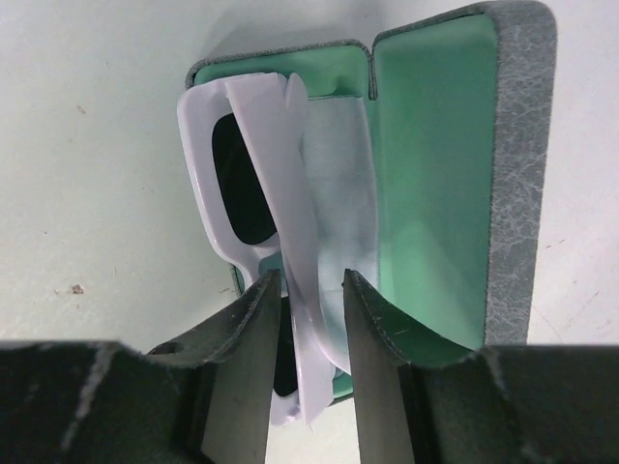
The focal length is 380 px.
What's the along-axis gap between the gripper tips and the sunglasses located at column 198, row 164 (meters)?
Around 0.012 m forward.

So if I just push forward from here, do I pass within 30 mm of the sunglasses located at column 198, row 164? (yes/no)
no

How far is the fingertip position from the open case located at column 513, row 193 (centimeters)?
8.2 cm in a straight line.

